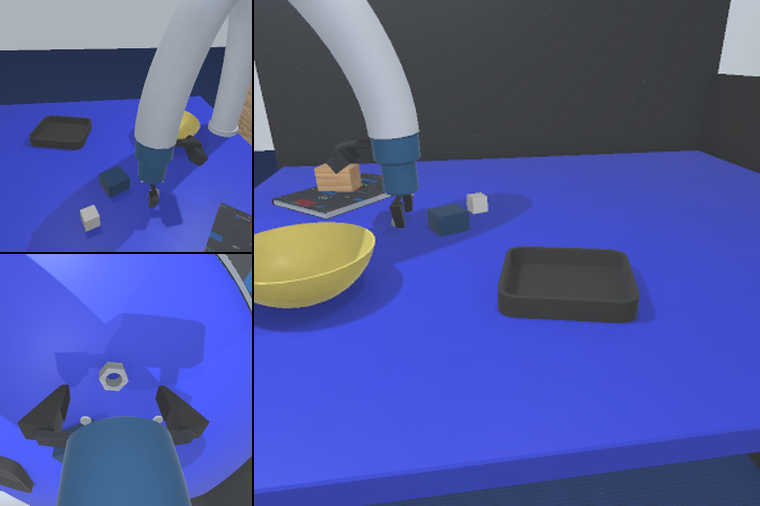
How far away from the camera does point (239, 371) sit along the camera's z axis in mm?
142

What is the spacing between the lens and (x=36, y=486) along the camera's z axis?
28.3 cm

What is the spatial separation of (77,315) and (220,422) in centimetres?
22.3

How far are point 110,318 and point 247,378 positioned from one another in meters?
0.176

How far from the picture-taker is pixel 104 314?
9.5 cm

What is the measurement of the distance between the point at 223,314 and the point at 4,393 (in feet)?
0.702

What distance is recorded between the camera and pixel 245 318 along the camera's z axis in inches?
4.26

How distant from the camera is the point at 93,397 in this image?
0.436 feet

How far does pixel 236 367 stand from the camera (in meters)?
0.138

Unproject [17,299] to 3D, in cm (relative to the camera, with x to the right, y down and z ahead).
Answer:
(-7.2, -5.6, 7.7)

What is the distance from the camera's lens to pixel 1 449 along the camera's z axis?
0.173 metres

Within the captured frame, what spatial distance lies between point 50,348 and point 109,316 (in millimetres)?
49

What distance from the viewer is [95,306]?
9.1cm

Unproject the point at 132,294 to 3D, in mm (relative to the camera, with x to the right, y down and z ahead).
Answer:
(6, -55, 90)

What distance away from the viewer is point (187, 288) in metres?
0.091

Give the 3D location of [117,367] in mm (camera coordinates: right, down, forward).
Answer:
(-6, -9, 111)

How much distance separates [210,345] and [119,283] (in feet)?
0.294
